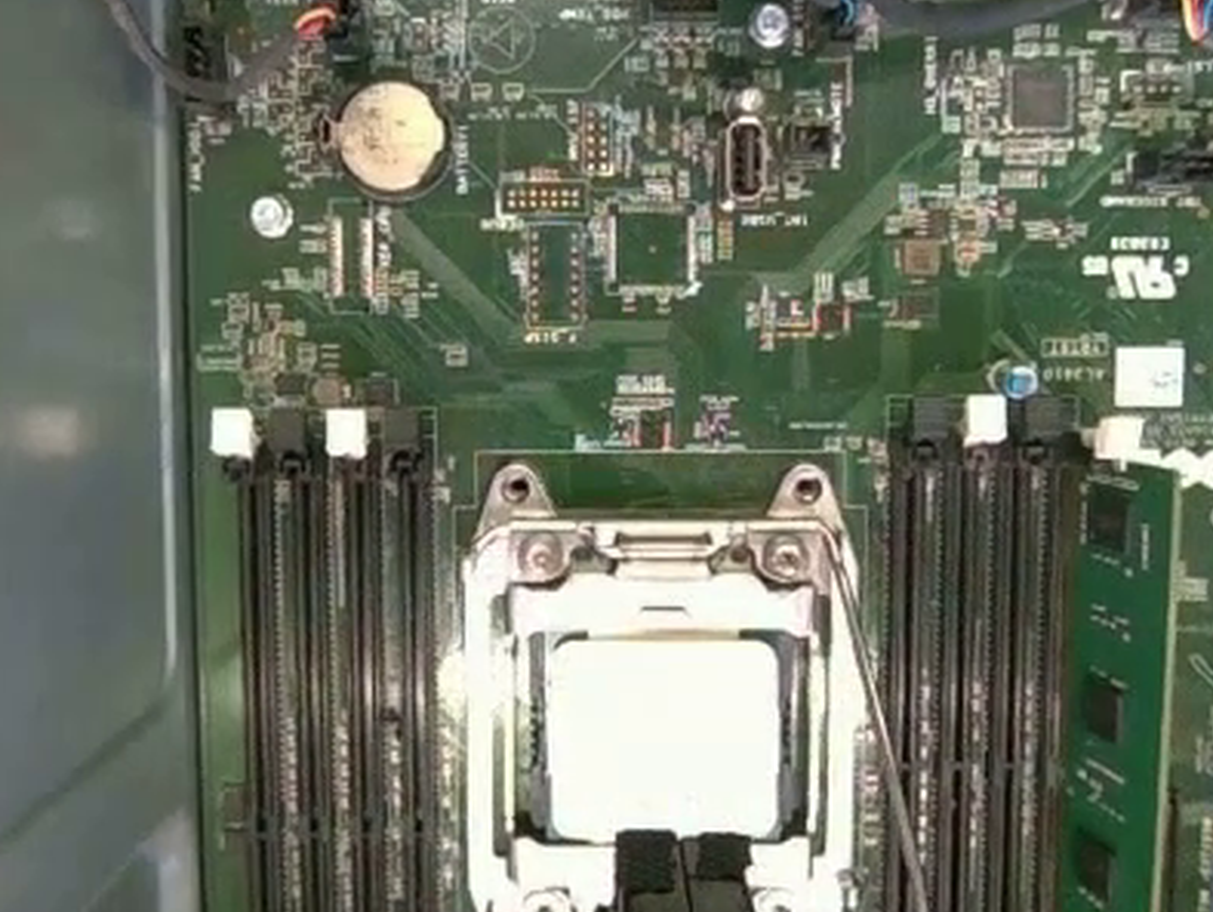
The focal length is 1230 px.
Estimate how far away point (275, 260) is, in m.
0.233
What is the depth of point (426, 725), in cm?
23.7
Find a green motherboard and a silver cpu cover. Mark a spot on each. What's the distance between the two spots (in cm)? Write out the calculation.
Green motherboard: pixel (1100, 306), depth ≈ 23.4 cm
Silver cpu cover: pixel (663, 667), depth ≈ 23.0 cm
Difference across the image ≈ 10.8 cm
Depth difference = 23.4 - 23.0 = 0.4 cm
Distance = √(difference across the image² + depth difference²) = √(10.8² + 0.4²) = 10.8 cm
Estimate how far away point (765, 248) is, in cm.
23.3
